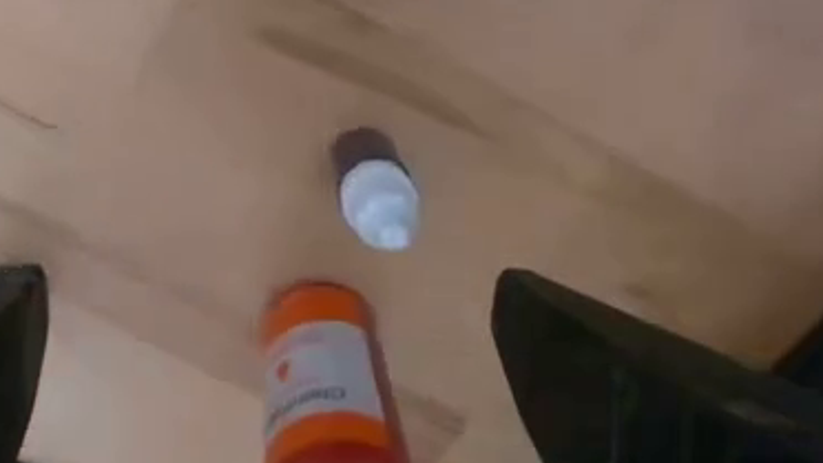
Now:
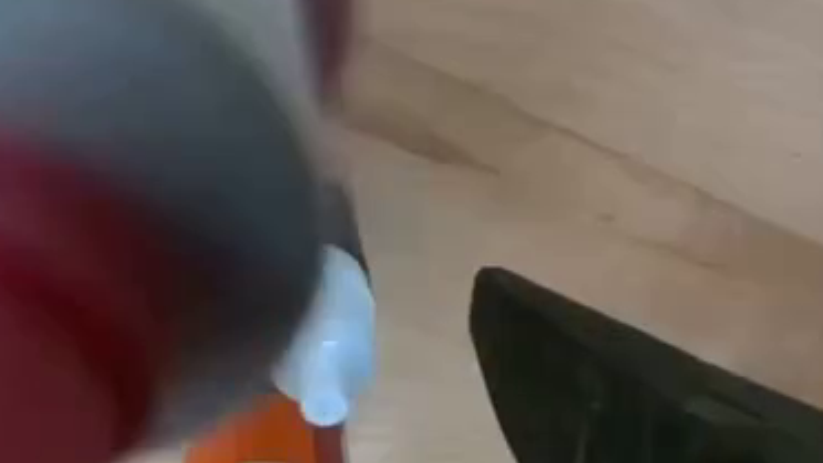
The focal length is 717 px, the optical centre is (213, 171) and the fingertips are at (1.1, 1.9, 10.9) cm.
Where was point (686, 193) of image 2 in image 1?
[603, 154]
